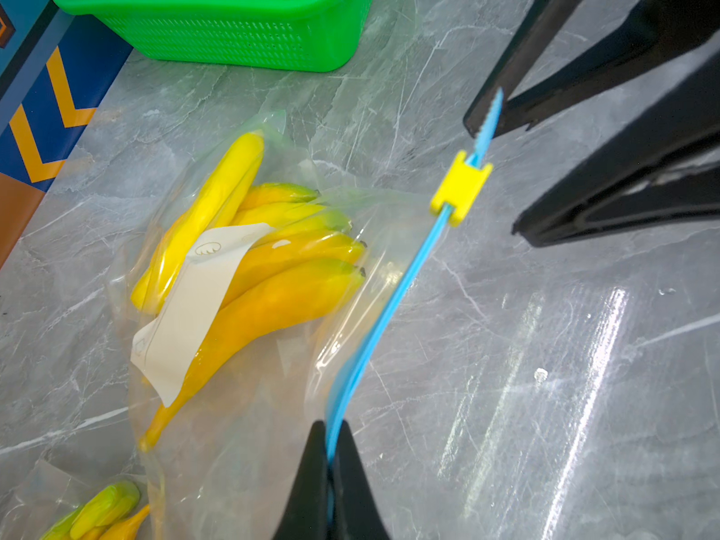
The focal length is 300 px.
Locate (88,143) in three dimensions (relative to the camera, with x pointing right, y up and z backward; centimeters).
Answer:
(-35.8, 15.6, -36.4)

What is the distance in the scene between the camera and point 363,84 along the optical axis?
1.023 ft

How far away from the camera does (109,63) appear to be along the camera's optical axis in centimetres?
39.5

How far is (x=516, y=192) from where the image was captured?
0.26 m

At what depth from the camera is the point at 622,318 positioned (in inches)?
9.15

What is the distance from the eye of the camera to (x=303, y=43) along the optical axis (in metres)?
0.28

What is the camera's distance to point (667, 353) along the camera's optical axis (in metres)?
0.22

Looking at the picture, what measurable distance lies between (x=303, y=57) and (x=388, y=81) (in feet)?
0.29

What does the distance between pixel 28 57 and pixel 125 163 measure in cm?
16.2

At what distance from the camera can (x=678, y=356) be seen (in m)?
0.22

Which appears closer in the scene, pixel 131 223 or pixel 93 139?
pixel 131 223

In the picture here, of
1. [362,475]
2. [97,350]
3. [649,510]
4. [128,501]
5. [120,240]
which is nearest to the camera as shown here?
[362,475]

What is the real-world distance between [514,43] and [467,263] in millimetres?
166

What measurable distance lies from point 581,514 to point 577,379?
78 mm

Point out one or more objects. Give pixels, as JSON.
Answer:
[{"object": "blue zip strip", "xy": [381, 322]}]

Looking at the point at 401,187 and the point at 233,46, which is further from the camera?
the point at 233,46

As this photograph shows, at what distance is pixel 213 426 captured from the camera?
25.7 cm

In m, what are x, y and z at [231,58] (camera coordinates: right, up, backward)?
(-0.148, 0.226, -0.328)
